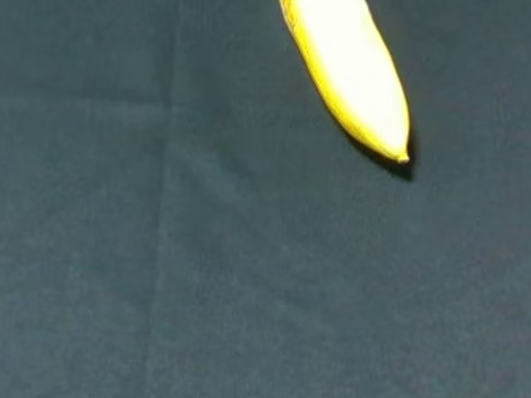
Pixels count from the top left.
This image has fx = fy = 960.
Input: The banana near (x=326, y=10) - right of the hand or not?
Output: yes
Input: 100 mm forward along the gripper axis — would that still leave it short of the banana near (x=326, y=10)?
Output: yes
